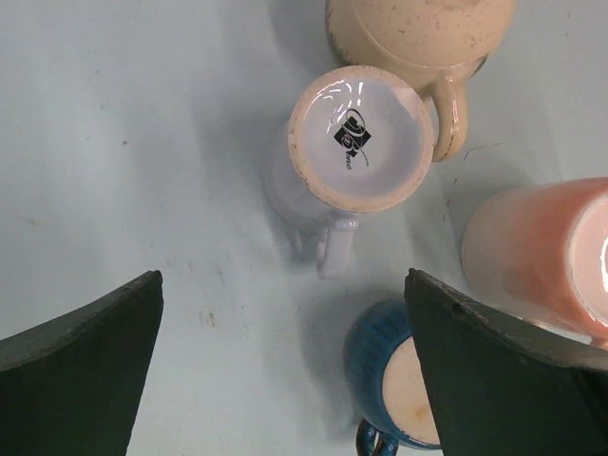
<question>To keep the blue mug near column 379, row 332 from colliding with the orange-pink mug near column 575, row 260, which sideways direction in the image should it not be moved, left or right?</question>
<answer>Right.</answer>
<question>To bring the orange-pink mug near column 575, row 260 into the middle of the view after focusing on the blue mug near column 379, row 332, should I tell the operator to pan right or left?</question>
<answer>Right.</answer>
